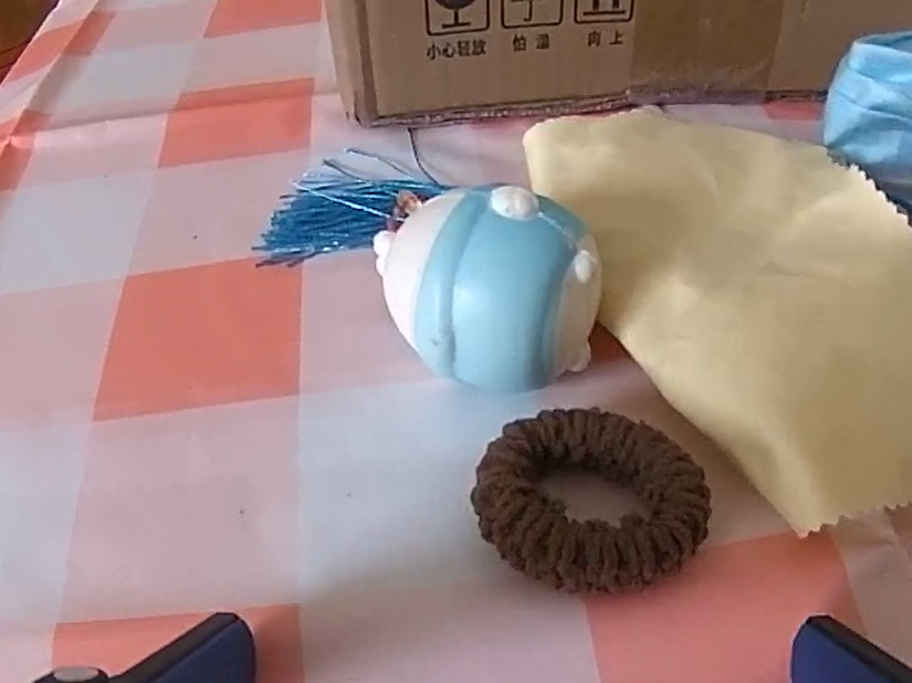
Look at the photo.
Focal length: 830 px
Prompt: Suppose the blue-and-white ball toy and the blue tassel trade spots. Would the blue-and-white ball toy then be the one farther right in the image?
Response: no

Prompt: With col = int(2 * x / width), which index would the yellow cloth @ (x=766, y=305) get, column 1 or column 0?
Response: column 1

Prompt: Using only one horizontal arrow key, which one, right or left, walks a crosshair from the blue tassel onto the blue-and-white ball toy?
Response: right

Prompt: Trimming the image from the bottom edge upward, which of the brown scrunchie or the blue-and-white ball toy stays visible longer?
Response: the blue-and-white ball toy

